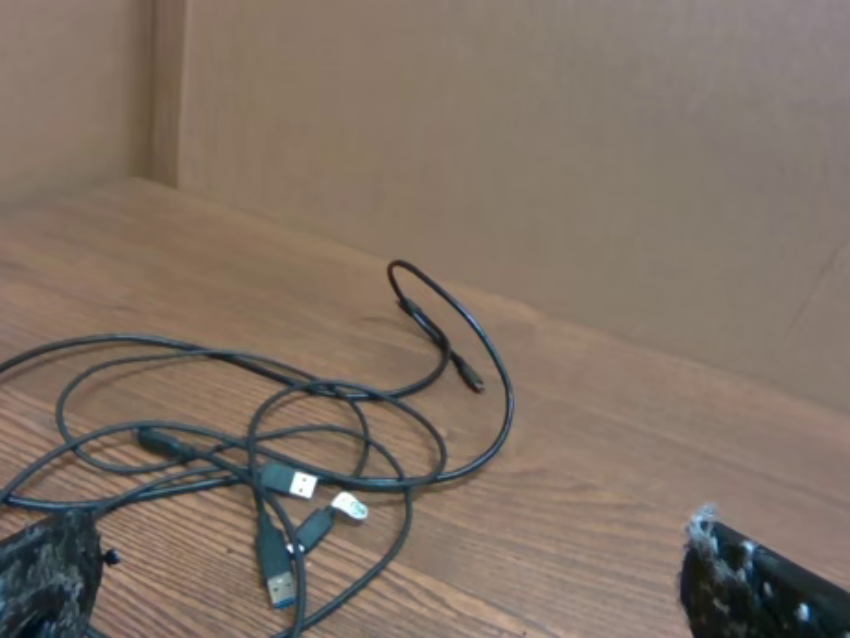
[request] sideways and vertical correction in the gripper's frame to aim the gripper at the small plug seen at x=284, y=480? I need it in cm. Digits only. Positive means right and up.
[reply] (-6.3, -14.6)
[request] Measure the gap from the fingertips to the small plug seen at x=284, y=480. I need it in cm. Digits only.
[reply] 24.9
